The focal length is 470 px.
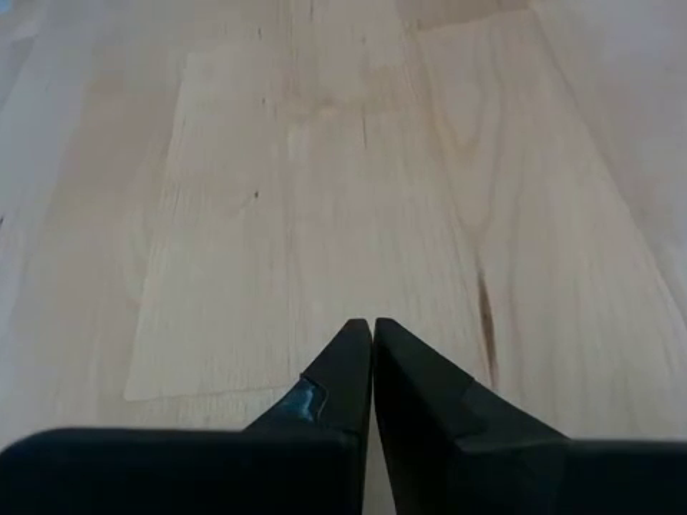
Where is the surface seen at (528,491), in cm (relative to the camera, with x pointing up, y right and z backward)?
(-2.0, 1.6, -4.0)

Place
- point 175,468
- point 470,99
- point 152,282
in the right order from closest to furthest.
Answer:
point 175,468
point 152,282
point 470,99

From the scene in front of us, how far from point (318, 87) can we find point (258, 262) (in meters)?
0.079

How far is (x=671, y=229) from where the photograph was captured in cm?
12.5

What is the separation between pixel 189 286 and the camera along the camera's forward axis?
13.7cm

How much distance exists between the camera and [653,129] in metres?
0.142

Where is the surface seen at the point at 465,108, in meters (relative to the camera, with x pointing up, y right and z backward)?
(0.050, 0.041, -0.159)

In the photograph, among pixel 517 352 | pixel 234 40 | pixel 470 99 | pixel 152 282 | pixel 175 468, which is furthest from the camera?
pixel 234 40

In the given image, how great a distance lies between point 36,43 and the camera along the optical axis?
0.235 meters

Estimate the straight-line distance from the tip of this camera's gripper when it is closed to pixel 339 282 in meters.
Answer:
0.025

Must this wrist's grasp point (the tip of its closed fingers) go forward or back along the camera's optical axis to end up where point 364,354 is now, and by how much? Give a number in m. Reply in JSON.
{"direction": "back", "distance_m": 0.025}

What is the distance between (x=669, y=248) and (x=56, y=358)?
0.558 ft

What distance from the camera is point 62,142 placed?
186mm

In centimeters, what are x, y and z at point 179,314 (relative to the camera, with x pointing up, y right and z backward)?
(-1.6, -4.8, -13.2)

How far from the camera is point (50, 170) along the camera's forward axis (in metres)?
0.178

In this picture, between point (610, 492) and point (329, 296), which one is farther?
point (329, 296)

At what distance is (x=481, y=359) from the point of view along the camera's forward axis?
0.114 metres

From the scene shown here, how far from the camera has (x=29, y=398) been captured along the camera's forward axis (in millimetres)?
125

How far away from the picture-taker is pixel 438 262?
0.426 feet

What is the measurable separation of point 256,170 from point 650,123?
0.123 metres

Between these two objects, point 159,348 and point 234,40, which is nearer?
point 159,348

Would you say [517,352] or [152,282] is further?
[152,282]

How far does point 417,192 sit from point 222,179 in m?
0.067

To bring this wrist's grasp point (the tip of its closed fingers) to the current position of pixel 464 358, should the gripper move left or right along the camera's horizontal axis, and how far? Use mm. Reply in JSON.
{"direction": "right", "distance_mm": 27}

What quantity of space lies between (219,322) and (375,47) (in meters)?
0.125

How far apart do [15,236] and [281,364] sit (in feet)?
0.385

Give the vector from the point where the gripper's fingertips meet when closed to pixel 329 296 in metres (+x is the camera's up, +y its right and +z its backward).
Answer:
(0.009, -0.007, -0.020)
